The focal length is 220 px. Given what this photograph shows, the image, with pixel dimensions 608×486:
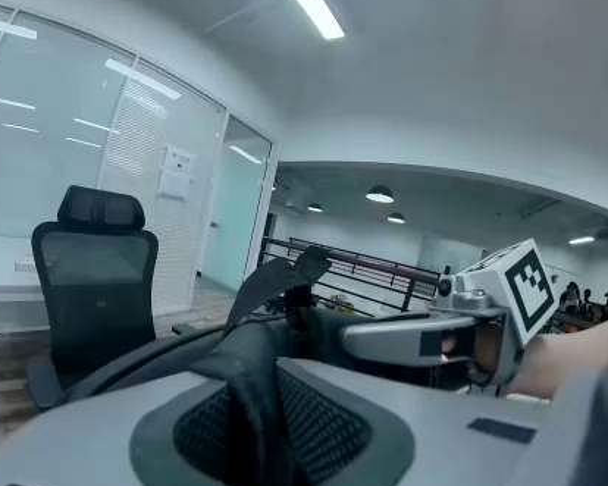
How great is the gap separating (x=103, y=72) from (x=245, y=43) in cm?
174.4

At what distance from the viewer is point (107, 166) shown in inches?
49.23

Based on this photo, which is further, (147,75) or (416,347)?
(147,75)

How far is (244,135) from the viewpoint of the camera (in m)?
2.64

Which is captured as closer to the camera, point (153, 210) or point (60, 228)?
point (60, 228)

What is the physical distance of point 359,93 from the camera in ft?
8.41

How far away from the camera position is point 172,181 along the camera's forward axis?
1789 mm

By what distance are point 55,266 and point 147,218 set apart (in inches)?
51.75

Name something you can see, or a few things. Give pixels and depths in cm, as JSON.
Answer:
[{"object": "chair", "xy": [94, 284], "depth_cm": 61.8}]

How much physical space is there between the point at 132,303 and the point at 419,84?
334.8 centimetres

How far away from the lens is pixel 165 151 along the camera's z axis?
1.66 m

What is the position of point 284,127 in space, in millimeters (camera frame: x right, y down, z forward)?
(-244, -1690, 3016)

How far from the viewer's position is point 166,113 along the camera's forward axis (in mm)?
1578

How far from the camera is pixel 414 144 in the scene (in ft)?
7.52

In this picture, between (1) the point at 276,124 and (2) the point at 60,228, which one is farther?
(1) the point at 276,124

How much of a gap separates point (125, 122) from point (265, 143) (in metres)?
1.88

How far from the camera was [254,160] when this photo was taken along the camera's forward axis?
299.7cm

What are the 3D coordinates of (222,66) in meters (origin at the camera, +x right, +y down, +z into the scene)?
(-0.798, -1.932, 1.926)
